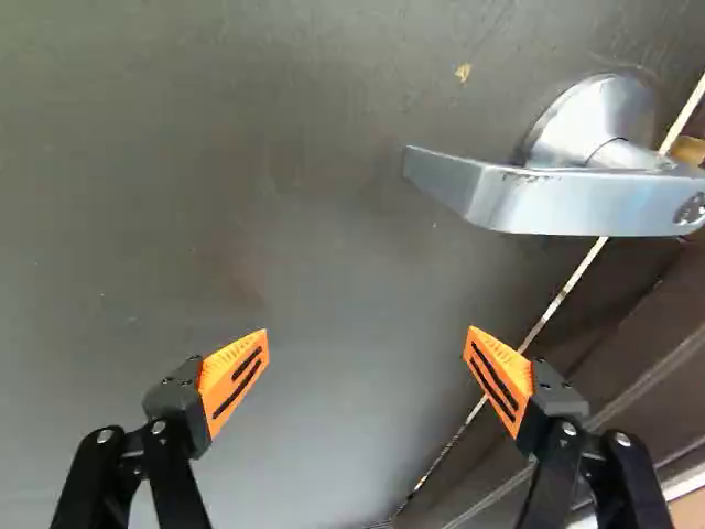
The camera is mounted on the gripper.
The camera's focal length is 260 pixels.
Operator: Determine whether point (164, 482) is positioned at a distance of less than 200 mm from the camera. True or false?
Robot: true
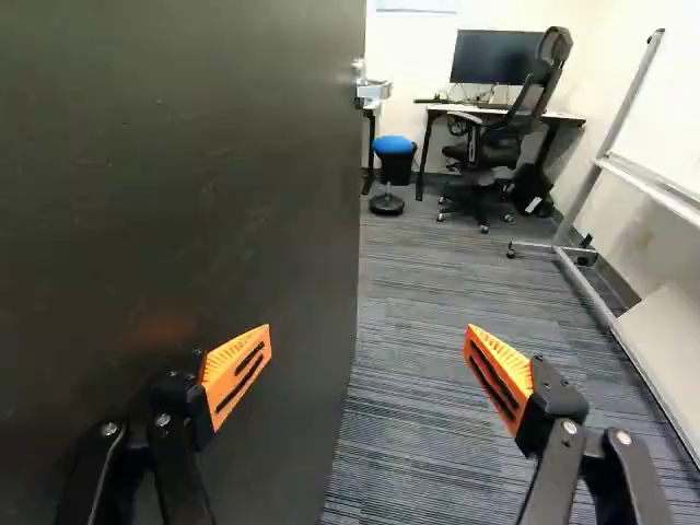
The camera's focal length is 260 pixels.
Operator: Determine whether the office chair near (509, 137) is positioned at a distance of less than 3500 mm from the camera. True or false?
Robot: true
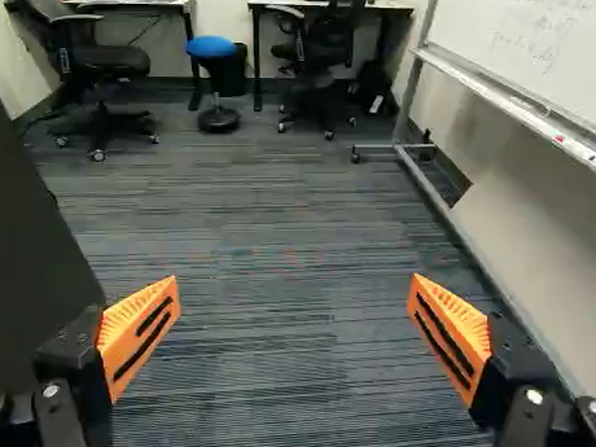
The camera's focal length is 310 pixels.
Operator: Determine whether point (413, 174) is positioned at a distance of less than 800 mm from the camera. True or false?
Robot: false
